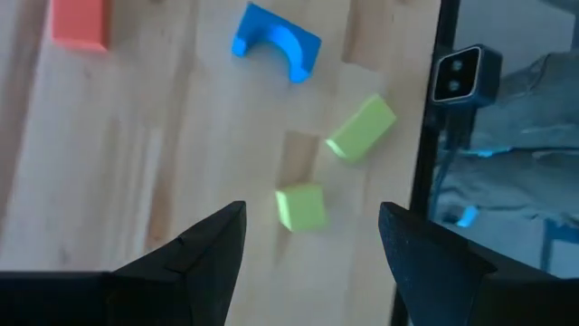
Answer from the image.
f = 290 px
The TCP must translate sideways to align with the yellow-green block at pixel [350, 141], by 3.9 centimetres right.
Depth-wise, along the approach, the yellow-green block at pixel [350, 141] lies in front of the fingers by 14.2 centimetres.
